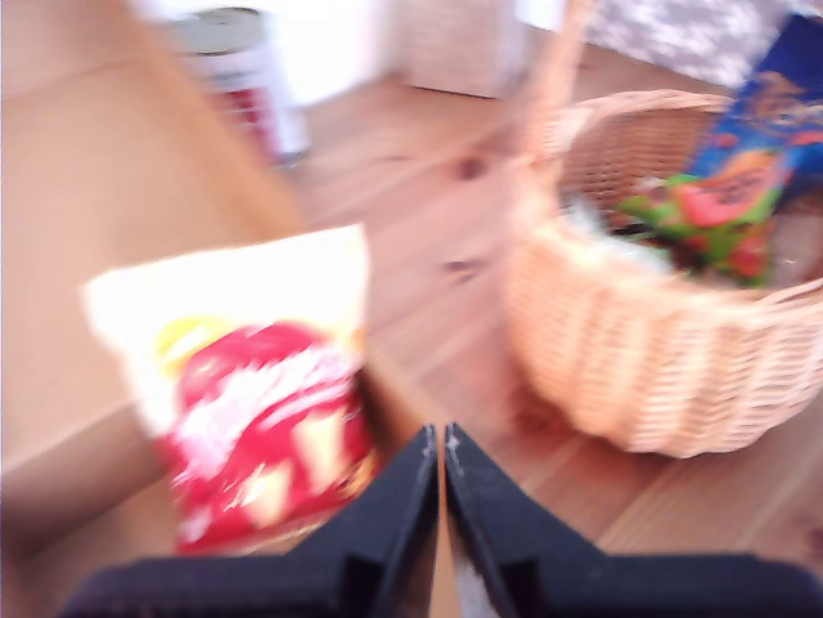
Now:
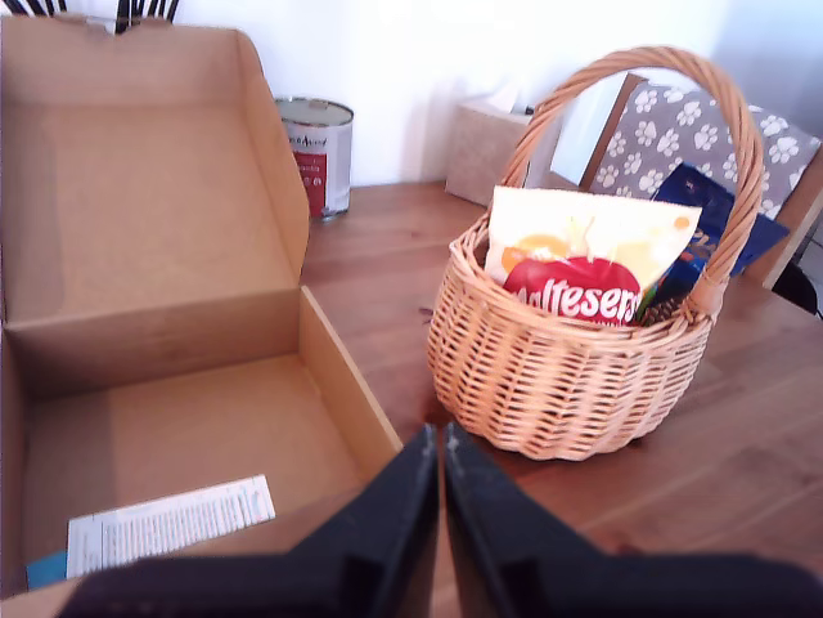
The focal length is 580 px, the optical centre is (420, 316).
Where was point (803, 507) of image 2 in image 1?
out of view
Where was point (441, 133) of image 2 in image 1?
[386, 10]
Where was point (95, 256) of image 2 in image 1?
[26, 356]
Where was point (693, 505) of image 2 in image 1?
out of view
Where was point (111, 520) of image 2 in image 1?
out of view
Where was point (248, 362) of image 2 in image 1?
hidden
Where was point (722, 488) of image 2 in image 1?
out of view
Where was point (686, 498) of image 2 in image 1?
out of view
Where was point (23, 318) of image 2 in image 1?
out of view
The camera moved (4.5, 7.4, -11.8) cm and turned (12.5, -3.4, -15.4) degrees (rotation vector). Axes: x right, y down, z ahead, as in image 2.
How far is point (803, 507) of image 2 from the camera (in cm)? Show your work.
Match in image 1: out of view, so can't triangulate
Estimated depth ≈ 40.6 cm
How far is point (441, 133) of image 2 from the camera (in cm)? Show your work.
Match in image 1: (386, 10)
Lens distortion: small
Without the rotation = (386, 10) rotated by (-12.5, 3.4, 15.4) degrees = (481, 162)
Shift in x = 481 - 441 = 40 px
Pixels from centre = 481 - 420 = 61 px
Depth = (focal length · move right - pixels from centre · move ahead) / shift = (580 · 4.5 - 61 · (-11.8)) / 40 = (2610 - (-719.8)) / 40 = 3329.8 / 40 = 83.2 cm
